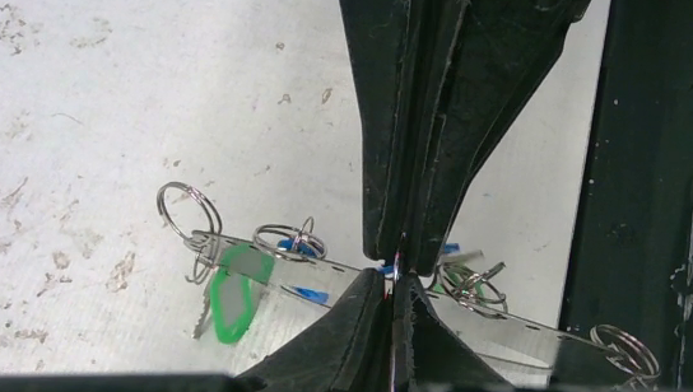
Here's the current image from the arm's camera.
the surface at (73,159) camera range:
32.2 cm
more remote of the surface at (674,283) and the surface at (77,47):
the surface at (77,47)
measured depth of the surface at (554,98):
32.5 cm
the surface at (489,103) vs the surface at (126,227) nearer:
the surface at (489,103)
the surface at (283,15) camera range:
35.3 cm
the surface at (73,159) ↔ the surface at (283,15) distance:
14.8 cm
